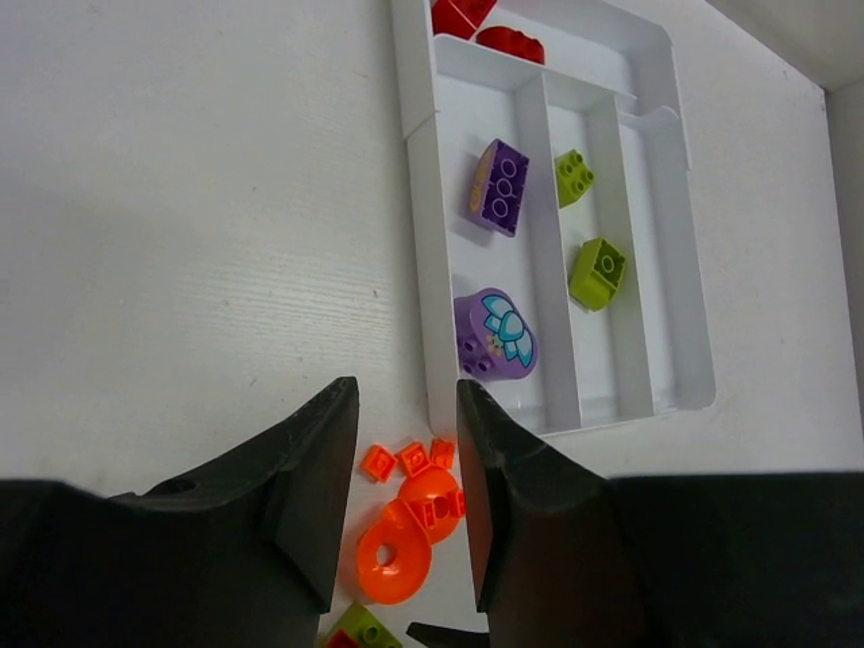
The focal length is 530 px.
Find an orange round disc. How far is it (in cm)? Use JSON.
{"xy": [394, 550], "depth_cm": 30.1}
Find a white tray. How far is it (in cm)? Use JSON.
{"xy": [631, 361], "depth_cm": 41.9}
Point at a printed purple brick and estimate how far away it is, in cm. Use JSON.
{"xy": [502, 168], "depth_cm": 37.6}
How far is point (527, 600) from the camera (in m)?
0.065
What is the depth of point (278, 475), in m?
0.080
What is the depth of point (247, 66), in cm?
30.8
